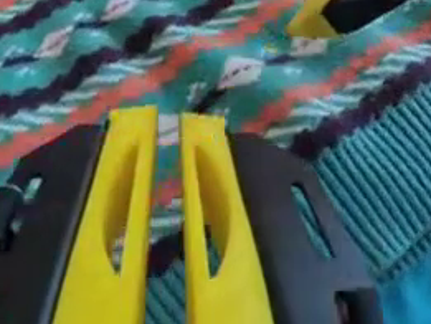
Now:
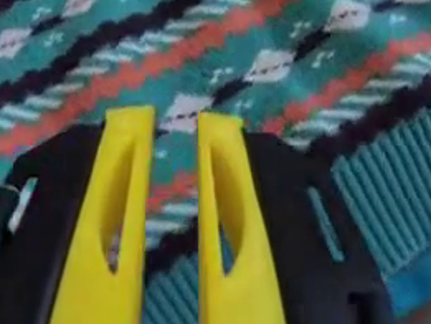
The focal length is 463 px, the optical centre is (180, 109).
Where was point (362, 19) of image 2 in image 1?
[255, 72]
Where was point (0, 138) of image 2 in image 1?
out of view
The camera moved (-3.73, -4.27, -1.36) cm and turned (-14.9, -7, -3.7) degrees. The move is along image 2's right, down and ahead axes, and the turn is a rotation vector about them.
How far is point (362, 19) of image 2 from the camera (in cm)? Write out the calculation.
In image 1: (255, 72)
Lens distortion: too large to triangulate
Depth by eye ≈ 34.6 cm
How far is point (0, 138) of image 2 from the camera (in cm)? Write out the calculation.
In image 1: out of view, so can't triangulate
Depth by eye ≈ 35.3 cm
